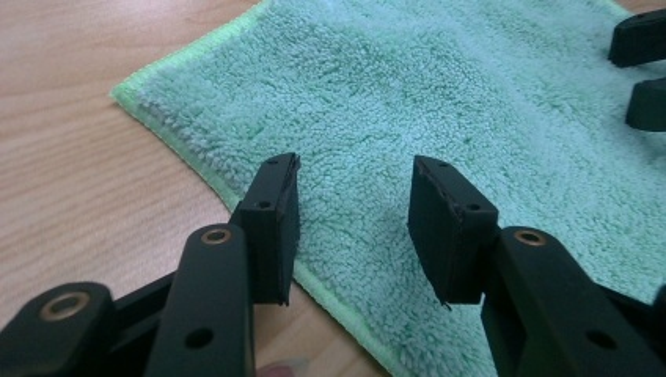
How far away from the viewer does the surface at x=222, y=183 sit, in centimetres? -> 10.0
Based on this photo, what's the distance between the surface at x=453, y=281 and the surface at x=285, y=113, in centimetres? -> 7.3
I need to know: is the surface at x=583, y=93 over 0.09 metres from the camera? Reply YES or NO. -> YES.
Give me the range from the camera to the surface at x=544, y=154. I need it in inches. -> 5.3
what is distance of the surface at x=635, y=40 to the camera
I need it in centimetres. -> 16.9
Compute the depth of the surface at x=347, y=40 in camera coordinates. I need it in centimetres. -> 13.6
